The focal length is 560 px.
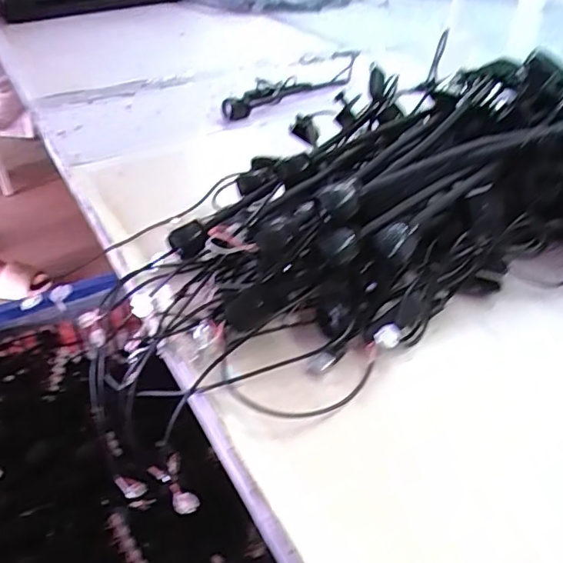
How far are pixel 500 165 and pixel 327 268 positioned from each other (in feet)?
0.52

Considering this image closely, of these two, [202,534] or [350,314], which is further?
[202,534]

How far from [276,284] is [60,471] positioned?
48.1cm

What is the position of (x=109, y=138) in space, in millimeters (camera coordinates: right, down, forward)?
(-239, -199, 772)

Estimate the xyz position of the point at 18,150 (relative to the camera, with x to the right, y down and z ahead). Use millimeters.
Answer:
(-1023, -511, 2165)

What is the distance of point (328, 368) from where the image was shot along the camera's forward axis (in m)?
0.37

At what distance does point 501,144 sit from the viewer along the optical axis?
0.42 m

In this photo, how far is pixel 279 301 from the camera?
37.9cm

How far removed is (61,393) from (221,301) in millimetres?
551

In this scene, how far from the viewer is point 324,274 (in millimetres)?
383

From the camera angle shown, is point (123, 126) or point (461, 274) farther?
point (123, 126)

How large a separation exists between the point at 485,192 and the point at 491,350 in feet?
0.39

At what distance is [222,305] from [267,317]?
0.03 metres

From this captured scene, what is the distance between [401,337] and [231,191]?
231 mm

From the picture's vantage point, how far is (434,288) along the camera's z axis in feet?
1.28

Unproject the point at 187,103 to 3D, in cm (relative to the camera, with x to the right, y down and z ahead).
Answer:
(-13.8, -26.1, 81.4)

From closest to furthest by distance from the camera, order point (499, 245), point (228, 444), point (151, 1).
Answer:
point (228, 444)
point (499, 245)
point (151, 1)

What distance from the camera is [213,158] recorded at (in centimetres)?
67.3

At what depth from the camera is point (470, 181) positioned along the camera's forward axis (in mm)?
417

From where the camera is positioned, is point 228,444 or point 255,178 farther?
point 255,178

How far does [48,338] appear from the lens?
2.986 feet

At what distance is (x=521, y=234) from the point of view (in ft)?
1.39

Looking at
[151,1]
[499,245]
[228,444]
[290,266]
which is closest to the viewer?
[228,444]
